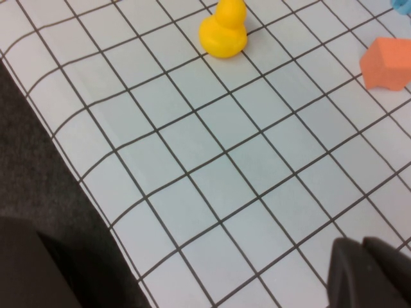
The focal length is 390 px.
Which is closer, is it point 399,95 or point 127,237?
point 127,237

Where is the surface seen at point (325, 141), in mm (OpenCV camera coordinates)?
(113, -16, 351)

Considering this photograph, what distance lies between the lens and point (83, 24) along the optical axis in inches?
14.66

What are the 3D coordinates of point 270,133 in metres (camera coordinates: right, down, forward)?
(0.063, -0.022, 0.347)

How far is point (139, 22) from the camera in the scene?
38.2 centimetres

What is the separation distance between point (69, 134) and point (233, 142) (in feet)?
0.458

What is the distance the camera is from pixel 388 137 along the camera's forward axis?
0.360m

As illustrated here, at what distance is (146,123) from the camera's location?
0.337 m

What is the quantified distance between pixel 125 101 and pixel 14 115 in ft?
3.565

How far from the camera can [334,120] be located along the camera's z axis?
0.361 meters

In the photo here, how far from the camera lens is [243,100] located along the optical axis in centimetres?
35.9

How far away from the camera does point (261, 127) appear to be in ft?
1.145

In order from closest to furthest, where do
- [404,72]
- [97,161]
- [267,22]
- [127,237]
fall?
[127,237], [97,161], [404,72], [267,22]

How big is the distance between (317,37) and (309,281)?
0.806ft

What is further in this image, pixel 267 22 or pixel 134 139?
pixel 267 22

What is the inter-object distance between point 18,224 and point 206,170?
38.79 inches

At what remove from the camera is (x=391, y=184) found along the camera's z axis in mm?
339

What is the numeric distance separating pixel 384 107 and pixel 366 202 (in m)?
0.102

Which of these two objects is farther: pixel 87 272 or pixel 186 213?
pixel 87 272

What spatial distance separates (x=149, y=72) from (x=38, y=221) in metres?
0.954

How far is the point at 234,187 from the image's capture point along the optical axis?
32.1 centimetres

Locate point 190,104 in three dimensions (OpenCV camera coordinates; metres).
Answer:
(-0.008, -0.049, 0.351)

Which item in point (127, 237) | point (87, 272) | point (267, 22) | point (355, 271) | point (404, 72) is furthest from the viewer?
point (87, 272)
